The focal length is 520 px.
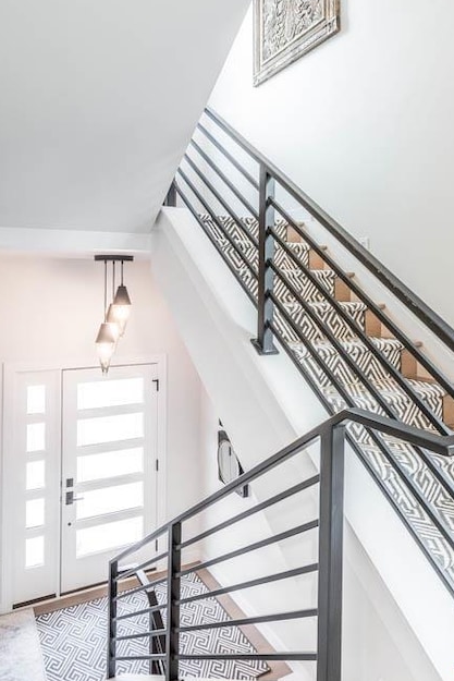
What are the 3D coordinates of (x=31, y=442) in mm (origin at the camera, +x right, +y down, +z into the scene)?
(-1725, 875, 4641)

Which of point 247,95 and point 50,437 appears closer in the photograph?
point 247,95

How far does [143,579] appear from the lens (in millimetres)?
3331

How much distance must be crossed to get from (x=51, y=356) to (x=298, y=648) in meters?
3.27

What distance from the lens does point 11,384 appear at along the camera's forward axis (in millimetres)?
4426

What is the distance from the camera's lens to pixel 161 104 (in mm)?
1981

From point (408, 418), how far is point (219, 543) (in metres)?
3.52

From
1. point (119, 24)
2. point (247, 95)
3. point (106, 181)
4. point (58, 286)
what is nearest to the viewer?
point (119, 24)

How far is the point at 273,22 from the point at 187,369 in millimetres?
3224

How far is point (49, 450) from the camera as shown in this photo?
15.5 ft

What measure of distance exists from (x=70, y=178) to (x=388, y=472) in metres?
1.73

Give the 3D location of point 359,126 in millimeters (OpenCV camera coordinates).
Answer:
(749, -1208, 2801)

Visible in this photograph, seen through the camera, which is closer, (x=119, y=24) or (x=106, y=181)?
(x=119, y=24)

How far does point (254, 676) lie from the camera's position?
13.0ft

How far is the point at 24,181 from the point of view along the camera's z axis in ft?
7.07

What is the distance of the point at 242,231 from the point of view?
252 cm

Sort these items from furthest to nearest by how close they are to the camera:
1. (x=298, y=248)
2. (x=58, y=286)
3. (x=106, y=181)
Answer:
(x=58, y=286)
(x=298, y=248)
(x=106, y=181)

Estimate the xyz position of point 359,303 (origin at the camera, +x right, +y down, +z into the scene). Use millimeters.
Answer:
(705, -208, 2761)

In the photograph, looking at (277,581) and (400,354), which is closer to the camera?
(277,581)

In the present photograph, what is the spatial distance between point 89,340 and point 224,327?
2829 mm

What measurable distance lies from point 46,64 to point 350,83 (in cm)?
184

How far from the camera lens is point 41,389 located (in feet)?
15.1

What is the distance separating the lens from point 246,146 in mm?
2078
